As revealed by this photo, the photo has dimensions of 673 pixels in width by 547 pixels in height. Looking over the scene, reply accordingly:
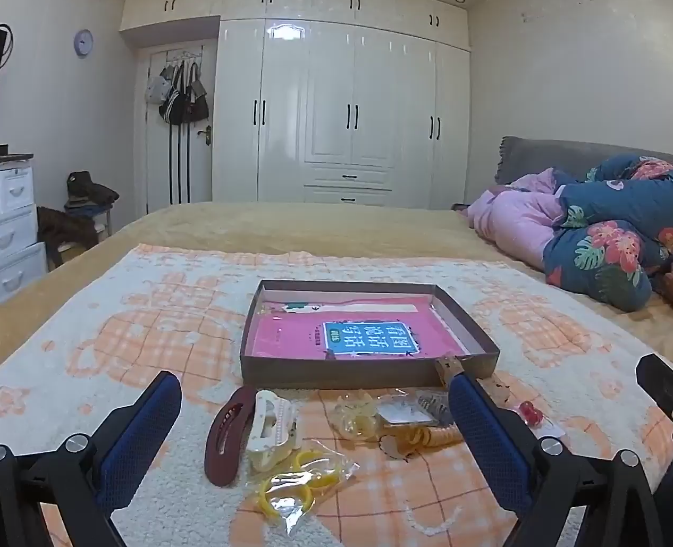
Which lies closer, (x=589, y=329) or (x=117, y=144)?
(x=589, y=329)

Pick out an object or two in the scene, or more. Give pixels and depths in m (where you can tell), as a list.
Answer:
- clear bag [300,482]
- shallow brown box [369,368]: 0.328 m
- dark red hair clip [228,440]: 0.228 m

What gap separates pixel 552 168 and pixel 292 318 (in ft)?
5.916

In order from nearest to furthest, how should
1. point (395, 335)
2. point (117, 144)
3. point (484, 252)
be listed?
1. point (395, 335)
2. point (484, 252)
3. point (117, 144)

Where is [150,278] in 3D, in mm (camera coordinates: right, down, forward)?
(-360, 8, 563)

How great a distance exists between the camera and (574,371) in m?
0.361

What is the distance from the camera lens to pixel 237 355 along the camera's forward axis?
1.236ft

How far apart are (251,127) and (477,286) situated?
2475mm

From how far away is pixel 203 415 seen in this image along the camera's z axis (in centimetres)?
26.8

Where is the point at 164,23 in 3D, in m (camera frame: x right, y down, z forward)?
(-1.482, -2.297, 1.995)

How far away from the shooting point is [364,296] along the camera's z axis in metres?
0.547

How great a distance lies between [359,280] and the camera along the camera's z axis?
638 millimetres

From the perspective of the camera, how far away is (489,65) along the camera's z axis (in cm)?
232.4

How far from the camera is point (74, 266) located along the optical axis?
1.973ft

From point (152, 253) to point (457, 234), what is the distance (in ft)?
3.679

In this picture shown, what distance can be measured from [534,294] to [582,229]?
29.9 cm

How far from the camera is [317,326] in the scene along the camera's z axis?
46.1 centimetres

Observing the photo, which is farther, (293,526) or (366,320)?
(366,320)
